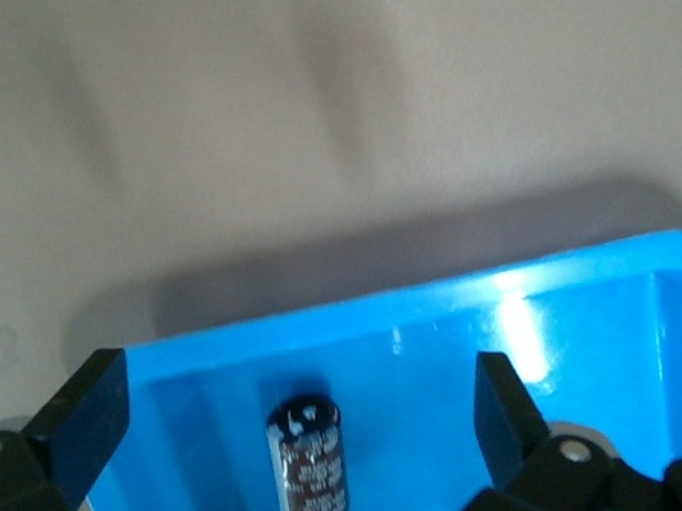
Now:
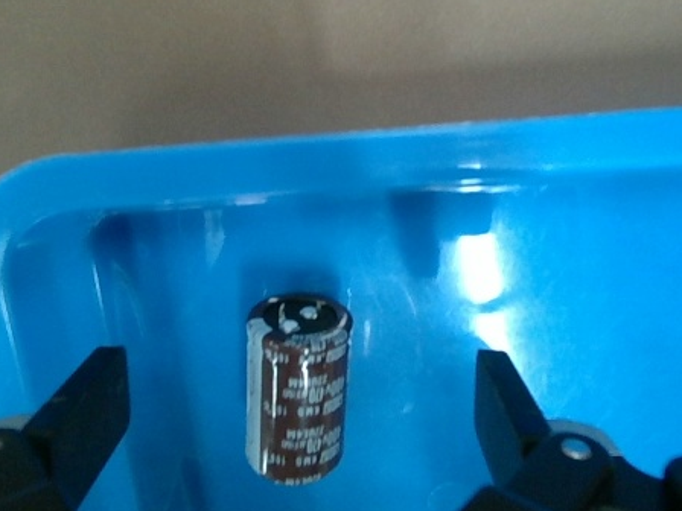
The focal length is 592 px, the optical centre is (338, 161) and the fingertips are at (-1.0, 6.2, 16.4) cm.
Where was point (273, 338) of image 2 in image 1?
[286, 442]
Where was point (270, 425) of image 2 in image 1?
[293, 499]
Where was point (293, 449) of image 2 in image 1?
out of view
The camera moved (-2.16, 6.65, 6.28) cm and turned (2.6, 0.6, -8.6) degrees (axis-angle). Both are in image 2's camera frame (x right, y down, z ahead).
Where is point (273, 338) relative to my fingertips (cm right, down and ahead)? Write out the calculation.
Match in image 1: (286, 442)
Lens distortion: small
Corrected for the turn = (286, 442) rotated by (-2.6, -0.6, 8.6) degrees = (234, 464)
Shift in y = 464 - 338 = 126 px
Pixels from centre = 464 - 161 = 303 px
Depth = (focal length × move down - pixels from centre × move ahead) / shift = (592 × 6.65 - 303 × 6.28) / 126 = (3936.8 - 1902.84) / 126 = 2033.96 / 126 = 16.1 cm
Right of the camera = (x - centre x) × depth / focal length = (273 - 338) × 16.1 / 592 = -1.8 cm
Down from the camera = (y - centre y) × depth / focal length = (338 - 161) × 16.1 / 592 = 4.8 cm
From the fingertips = (right, down, depth) - fingertips = (-1.8, 4.8, 16.1) - (-1.0, 6.2, 16.4) = (-0.8, -1.4, -0.3) cm
Would the fingertips close on that exact spot? maybe
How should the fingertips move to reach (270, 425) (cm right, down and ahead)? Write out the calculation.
Match in image 1: (293, 499)
Lens distortion: small
Corrected for the turn = (293, 499) rotated by (-2.6, -0.6, 8.6) degrees = (232, 525)
Shift in y = 525 - 425 = 100 px
Pixels from centre = 525 - 161 = 364 px
Depth = (focal length × move down - pixels from centre × move ahead) / shift = (592 × 6.65 - 364 × 6.28) / 100 = (3936.8 - 2285.92) / 100 = 1650.88 / 100 = 16.5 cm
Right of the camera = (x - centre x) × depth / focal length = (270 - 338) × 16.5 / 592 = -1.9 cm
Down from the camera = (y - centre y) × depth / focal length = (425 - 161) × 16.5 / 592 = 7.4 cm
From the fingertips = (right, down, depth) - fingertips = (-1.9, 7.4, 16.5) - (-1.0, 6.2, 16.4) = (-0.9, 1.2, 0.1) cm
Would the fingertips close on that exact spot? maybe
